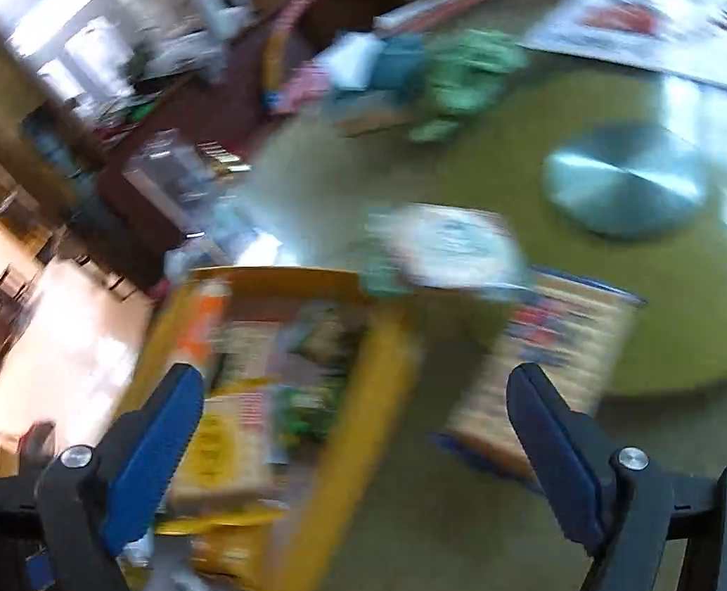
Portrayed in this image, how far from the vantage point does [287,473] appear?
0.741ft

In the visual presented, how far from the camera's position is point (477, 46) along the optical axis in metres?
0.374

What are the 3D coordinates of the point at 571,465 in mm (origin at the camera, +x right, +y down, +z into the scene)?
(41, 34, 74)

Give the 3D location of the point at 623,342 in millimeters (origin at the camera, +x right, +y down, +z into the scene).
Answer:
(145, 30, 210)

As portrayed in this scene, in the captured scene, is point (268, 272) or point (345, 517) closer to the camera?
point (345, 517)

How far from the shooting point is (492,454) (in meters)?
0.189

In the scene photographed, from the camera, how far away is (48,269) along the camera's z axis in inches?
151.14

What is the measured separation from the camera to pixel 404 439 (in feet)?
0.864

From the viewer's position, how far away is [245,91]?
1.224 meters

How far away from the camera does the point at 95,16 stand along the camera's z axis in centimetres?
96.9

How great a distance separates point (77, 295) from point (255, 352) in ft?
10.903

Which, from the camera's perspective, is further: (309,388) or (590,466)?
(309,388)

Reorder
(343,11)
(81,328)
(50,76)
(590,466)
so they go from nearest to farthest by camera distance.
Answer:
(590,466) < (50,76) < (343,11) < (81,328)

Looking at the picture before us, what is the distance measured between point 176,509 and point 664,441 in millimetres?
276

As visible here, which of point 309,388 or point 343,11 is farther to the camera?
point 343,11

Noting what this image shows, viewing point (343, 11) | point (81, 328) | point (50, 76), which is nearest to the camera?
point (50, 76)

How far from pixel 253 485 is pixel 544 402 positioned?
0.175 metres

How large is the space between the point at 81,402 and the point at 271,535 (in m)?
2.333

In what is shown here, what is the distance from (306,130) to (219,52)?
86.4 cm

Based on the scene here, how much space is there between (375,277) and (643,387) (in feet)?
0.527

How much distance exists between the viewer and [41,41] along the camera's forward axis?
2.931 feet

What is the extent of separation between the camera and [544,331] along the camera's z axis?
0.687 ft

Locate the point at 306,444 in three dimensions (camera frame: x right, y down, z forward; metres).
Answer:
(-0.032, 0.085, 0.235)
